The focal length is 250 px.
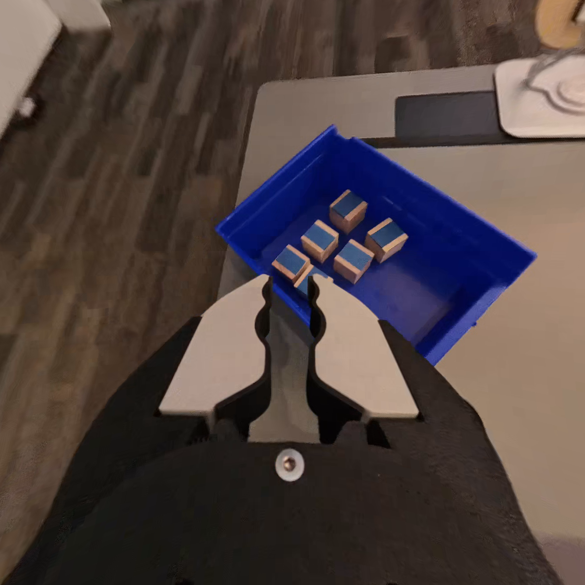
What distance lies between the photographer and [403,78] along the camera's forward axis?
0.46 meters

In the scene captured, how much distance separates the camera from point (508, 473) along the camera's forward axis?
0.914 ft

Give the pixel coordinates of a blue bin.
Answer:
(443, 221)

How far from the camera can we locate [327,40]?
5.264ft

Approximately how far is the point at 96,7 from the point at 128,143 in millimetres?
1450

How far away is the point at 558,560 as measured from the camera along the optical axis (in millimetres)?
253

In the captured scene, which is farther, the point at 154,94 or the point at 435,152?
the point at 154,94

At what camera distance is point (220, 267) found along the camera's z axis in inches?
48.11

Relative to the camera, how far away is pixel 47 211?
59.58 inches

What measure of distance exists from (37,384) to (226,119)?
175.5 centimetres

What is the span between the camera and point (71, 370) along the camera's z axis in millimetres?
1172

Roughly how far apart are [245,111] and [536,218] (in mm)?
1670

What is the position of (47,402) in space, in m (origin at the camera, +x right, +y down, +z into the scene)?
(-1.141, 0.514, 1.141)

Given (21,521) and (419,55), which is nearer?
(21,521)

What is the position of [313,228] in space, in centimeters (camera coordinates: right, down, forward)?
(3.1, -9.2, 35.5)

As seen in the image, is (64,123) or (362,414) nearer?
(362,414)

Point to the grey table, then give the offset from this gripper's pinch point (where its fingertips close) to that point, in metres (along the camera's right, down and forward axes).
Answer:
(506, 411), offset (0.258, 0.151, 0.151)

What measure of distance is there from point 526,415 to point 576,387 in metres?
0.07

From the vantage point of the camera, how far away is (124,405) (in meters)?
0.06
